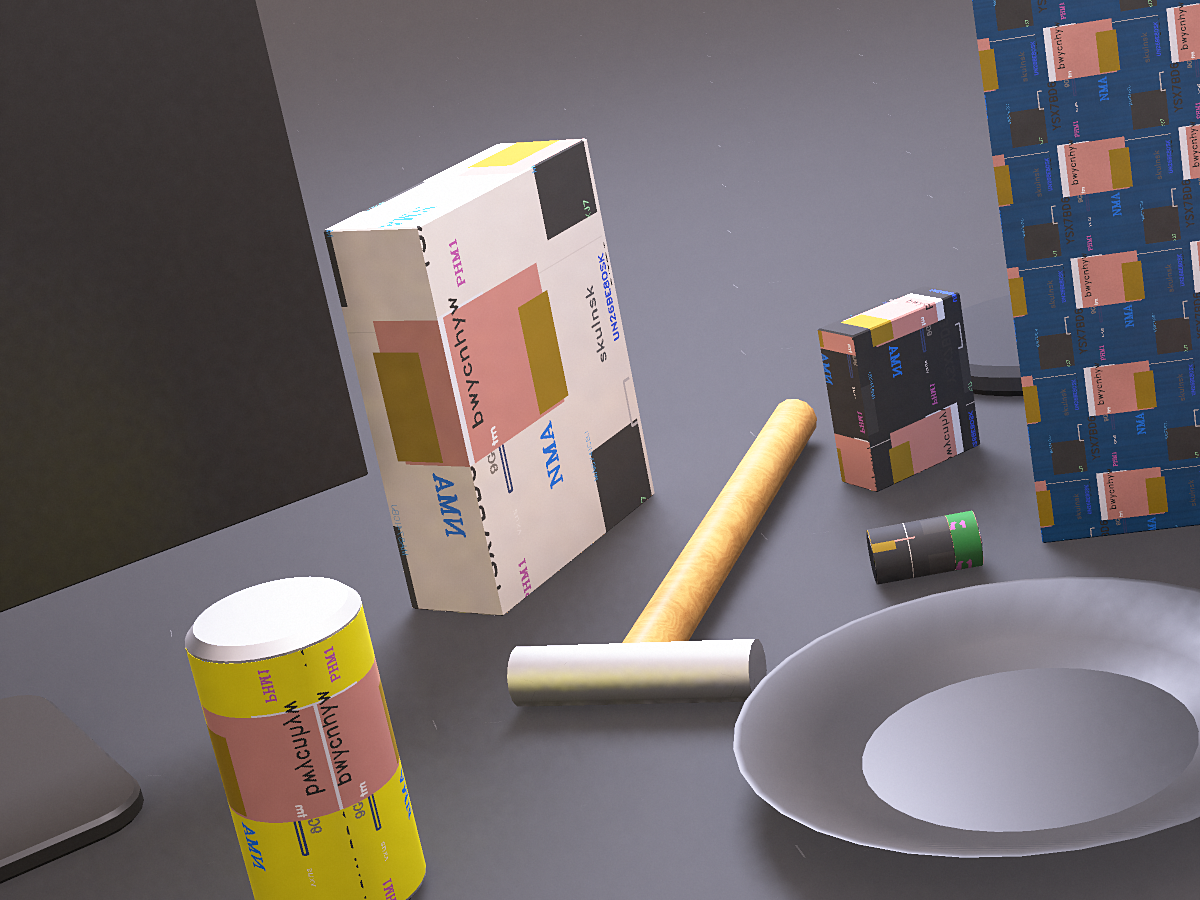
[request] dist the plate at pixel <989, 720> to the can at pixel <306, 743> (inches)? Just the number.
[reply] 10.8
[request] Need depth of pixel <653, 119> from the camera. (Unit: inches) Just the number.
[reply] 84.5
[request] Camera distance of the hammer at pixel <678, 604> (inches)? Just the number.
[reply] 39.1
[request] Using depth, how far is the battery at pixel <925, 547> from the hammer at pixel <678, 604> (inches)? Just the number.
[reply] 4.7
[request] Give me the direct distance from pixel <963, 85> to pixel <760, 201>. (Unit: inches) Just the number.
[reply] 14.3
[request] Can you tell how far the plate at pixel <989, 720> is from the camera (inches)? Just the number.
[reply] 34.5
